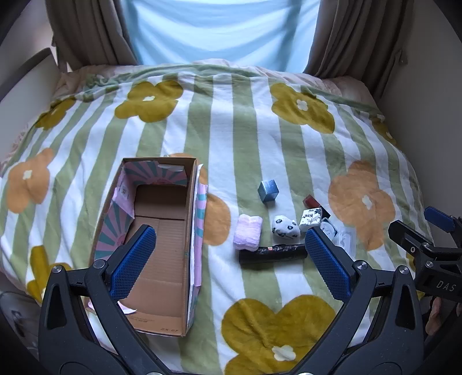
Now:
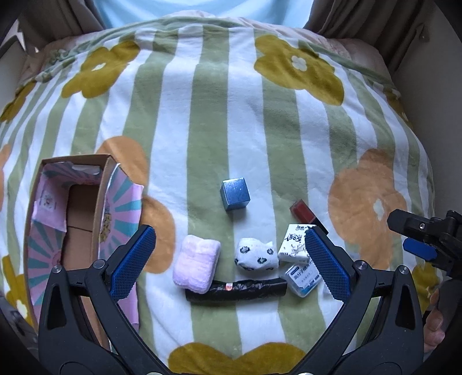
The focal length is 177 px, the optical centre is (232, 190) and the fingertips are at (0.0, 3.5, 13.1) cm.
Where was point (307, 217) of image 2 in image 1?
[315, 205]
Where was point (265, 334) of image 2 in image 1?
[297, 288]
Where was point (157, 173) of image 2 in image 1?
[214, 178]
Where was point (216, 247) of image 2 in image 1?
[261, 220]
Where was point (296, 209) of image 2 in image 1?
[307, 201]
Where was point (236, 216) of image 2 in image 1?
[269, 205]
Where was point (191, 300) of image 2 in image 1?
[242, 263]
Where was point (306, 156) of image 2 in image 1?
[310, 168]
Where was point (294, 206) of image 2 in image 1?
[305, 199]
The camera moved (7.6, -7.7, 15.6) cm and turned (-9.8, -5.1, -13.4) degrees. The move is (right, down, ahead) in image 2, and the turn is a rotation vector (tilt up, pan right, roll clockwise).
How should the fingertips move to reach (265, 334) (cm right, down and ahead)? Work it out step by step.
In image 1: (297, 288)
Lens distortion: too large to triangulate
Depth by eye ≈ 21.1 cm
Right of the camera ≈ 5.3 cm
Down from the camera ≈ 23.2 cm
Offset = (right, down, depth) − fingertips = (5.3, 23.2, 21.1) − (0.0, 3.5, 13.1) = (5.3, 19.7, 8.0) cm
If I closed now, would that point be between the fingertips? no
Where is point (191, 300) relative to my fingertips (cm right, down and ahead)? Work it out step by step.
In image 1: (242, 263)
Lens distortion: too large to triangulate
Depth by eye ≈ 21.2 cm
Right of the camera ≈ -5.8 cm
Down from the camera ≈ 15.7 cm
Offset = (right, down, depth) − fingertips = (-5.8, 15.7, 21.2) − (0.0, 3.5, 13.1) = (-5.8, 12.2, 8.1) cm
If I closed now, would that point be between the fingertips? no
